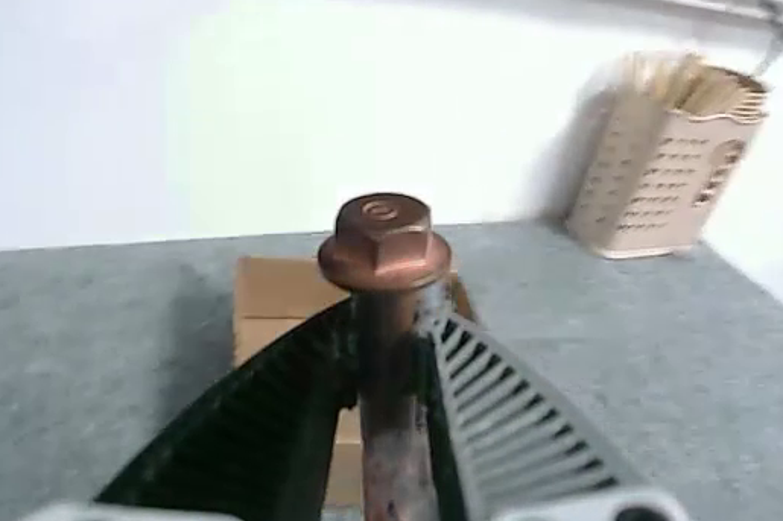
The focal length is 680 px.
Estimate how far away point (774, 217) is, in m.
0.900
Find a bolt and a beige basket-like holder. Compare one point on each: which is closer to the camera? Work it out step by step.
Bolt: pixel (385, 378), depth ≈ 11.4 cm
Beige basket-like holder: pixel (663, 160), depth ≈ 62.8 cm
Depths: 11.4 < 62.8
Answer: bolt
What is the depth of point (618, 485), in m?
0.079
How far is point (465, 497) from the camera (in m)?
0.079
